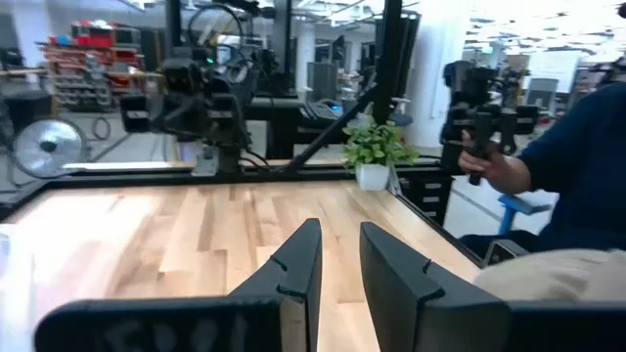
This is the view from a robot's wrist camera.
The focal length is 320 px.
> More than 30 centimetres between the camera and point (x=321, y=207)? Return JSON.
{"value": true}
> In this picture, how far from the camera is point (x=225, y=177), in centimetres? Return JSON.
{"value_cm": 55.5}
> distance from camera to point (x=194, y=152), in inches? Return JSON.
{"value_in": 22.6}
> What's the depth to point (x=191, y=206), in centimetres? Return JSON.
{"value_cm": 47.3}
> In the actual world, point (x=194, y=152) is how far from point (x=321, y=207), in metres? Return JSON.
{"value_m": 0.260}
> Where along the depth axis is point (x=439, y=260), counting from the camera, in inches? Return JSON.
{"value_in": 15.6}
